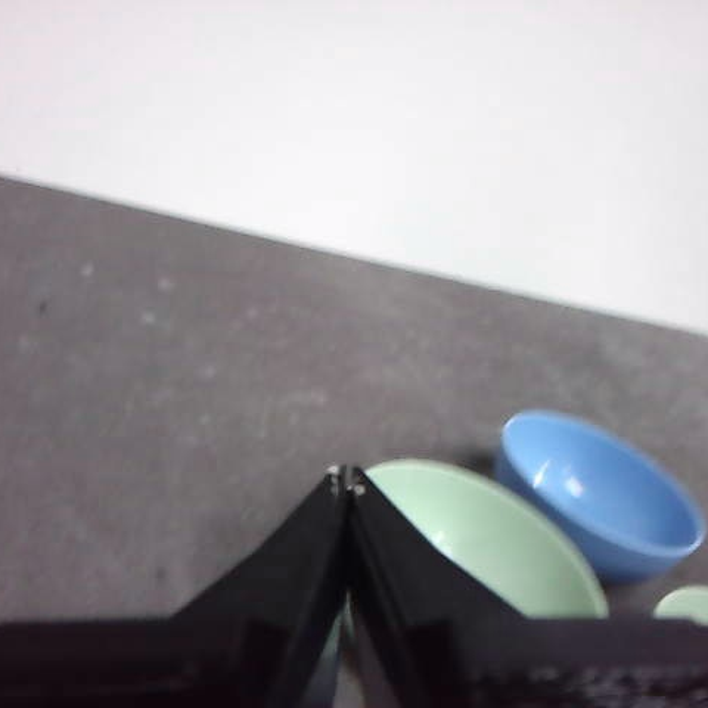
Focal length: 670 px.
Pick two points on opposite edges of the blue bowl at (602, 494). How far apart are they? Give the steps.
Actual span ~ 13.6 cm
Edge pixels: (517, 415), (675, 564)
Apparent span = sqrt((675 - 517)**2 + (564 - 415)**2) = 217 px
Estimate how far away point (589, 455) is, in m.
0.508
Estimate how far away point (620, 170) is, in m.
0.902
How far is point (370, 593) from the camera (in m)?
0.094
